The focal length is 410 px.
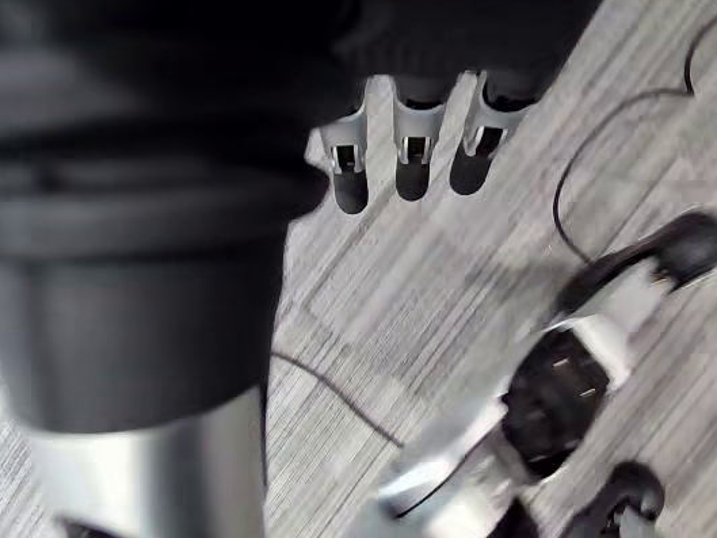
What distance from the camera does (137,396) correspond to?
64 millimetres

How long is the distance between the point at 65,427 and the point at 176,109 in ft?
0.176

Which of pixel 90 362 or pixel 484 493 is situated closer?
pixel 90 362

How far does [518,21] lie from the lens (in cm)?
6.9

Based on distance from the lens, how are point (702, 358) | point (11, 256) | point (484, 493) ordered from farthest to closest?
point (702, 358) → point (484, 493) → point (11, 256)

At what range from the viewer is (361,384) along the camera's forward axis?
0.624 meters

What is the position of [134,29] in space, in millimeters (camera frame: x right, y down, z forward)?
(-25, -26, 47)

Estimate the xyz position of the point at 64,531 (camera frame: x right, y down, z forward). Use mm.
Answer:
(-52, 46, 71)

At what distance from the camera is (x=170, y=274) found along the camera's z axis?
0.061 m

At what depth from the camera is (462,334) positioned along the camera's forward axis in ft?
2.007

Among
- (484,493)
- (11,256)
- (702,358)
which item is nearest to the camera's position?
(11,256)

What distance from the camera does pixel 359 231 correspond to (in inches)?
24.53

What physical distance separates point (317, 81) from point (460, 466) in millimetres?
279

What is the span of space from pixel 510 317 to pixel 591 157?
0.258 meters

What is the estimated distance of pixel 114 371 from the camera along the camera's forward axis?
0.062 metres

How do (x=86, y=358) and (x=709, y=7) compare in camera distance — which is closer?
(x=86, y=358)

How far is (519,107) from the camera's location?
12.2 cm

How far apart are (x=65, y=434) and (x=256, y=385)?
3.1 cm

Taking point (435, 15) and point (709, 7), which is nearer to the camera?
point (435, 15)

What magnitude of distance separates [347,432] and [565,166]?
0.515m

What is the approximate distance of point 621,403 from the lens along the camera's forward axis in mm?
577

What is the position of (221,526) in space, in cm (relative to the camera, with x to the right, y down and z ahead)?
(-2.5, 4.7, 7.4)

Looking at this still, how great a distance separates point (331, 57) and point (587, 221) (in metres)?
0.628
